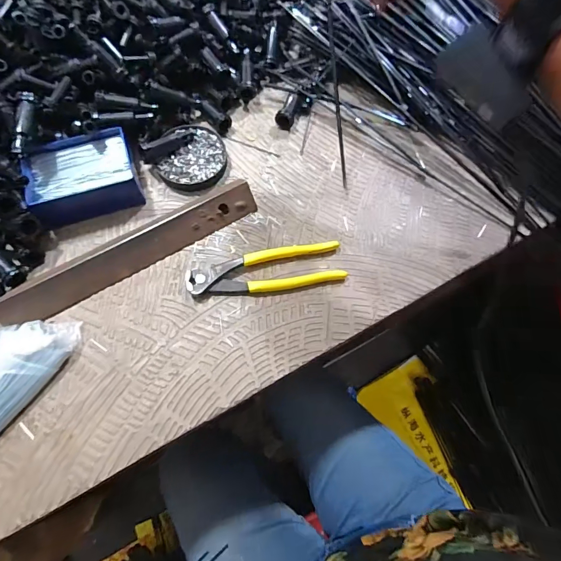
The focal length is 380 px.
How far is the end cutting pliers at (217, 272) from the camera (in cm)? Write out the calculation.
Edge pixels: (187, 290), (337, 240)
Physical size parallel to the image plane ≈ 17.0 cm
Apparent size = √((337 - 187)² + (290 - 240)²) = 158 px
Distance = focal length · physical size / apparent size = 380 · 17.0 / 158 = 40.9 cm
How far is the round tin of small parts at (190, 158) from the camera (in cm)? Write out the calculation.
Edge pixels: (155, 165), (227, 164)
Physical size parallel to the image plane ≈ 8.8 cm
Apparent size = √((227 - 155)² + (165 - 164)²) = 72 px
Distance = focal length · physical size / apparent size = 380 · 8.8 / 72 = 46.4 cm
